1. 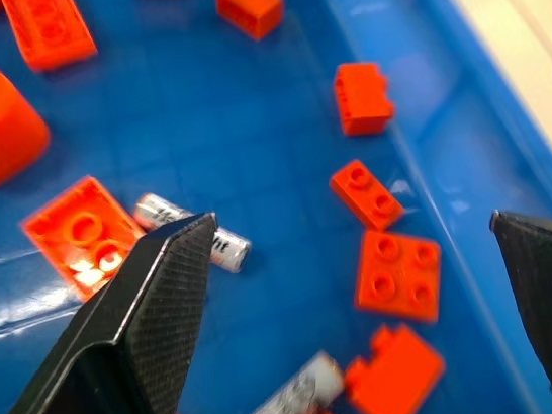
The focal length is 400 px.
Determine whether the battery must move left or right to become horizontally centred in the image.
right
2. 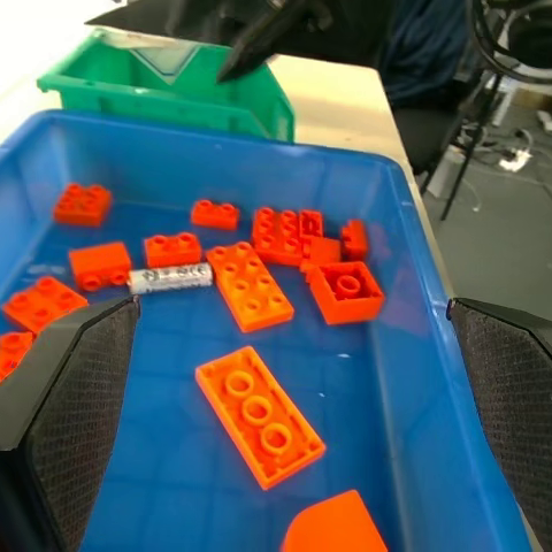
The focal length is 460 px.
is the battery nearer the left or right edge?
left
